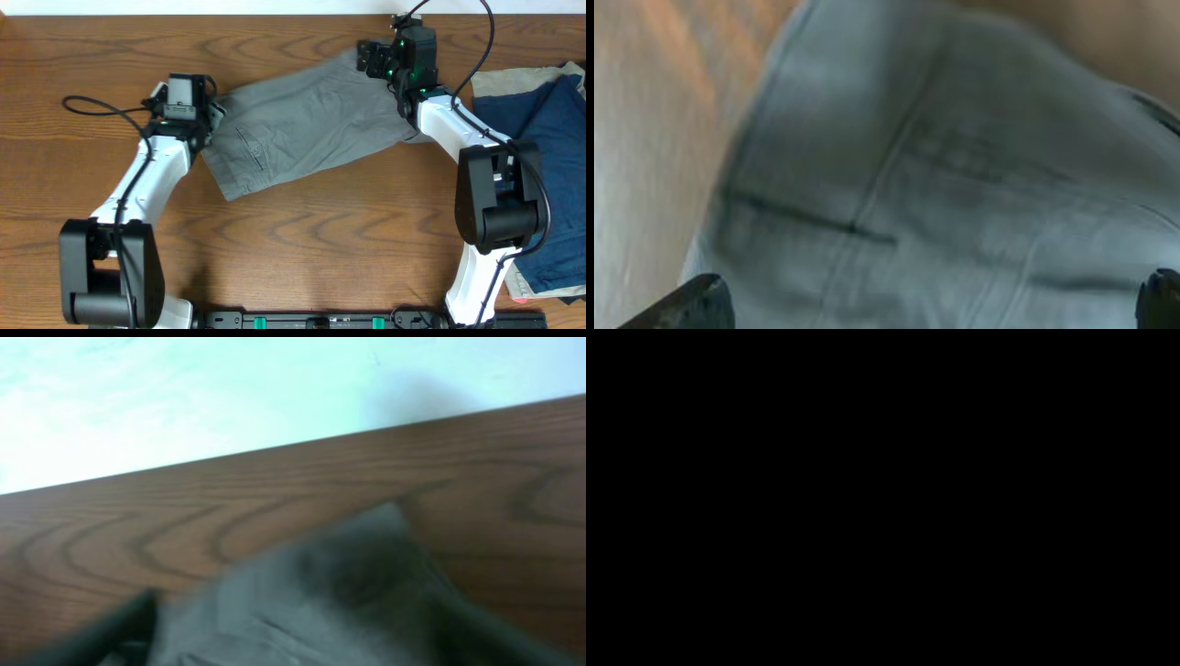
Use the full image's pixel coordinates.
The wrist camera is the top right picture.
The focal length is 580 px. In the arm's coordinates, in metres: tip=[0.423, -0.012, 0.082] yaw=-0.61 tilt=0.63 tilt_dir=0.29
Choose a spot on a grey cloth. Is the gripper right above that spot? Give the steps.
Grey cloth: pixel (969, 188)
Where the gripper would land: (812, 212)
Offset right in the picture ~ 0.055 m
Offset up in the picture ~ 0.005 m
Picture right, in the arm's axes = (cos(yaw), sin(yaw)) = (cos(-0.61), sin(-0.61)) = (0.820, -0.573)
Picture up, in the arm's axes = (-sin(yaw), cos(yaw)) = (0.573, 0.820)
Move = offset right * picture right + offset up * picture up = 0.055 * (0.820, -0.573) + 0.005 * (0.573, 0.820) = (0.048, -0.027) m
Target = tip + move = (0.423, -0.012) + (0.048, -0.027) = (0.471, -0.039) m
Distance to move = sqrt(0.048**2 + (-0.027)**2) = 0.055 m
Lined up (within 0.02 m)? 0.055 >= 0.02, so no
